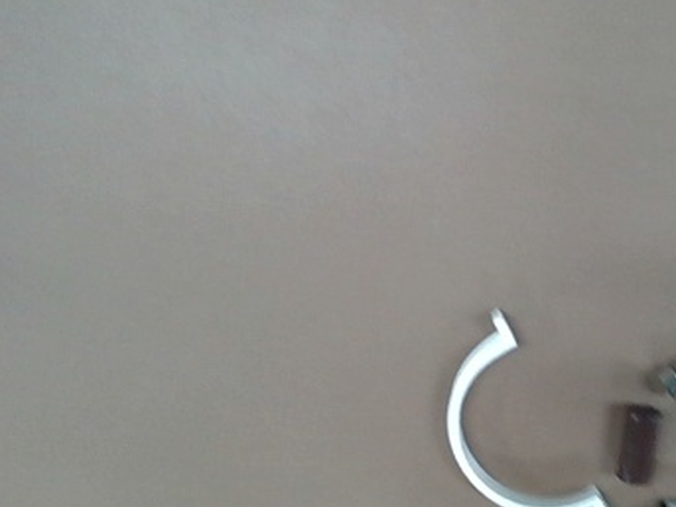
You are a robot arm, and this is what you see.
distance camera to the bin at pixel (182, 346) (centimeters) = not found
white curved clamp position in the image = (477, 470)
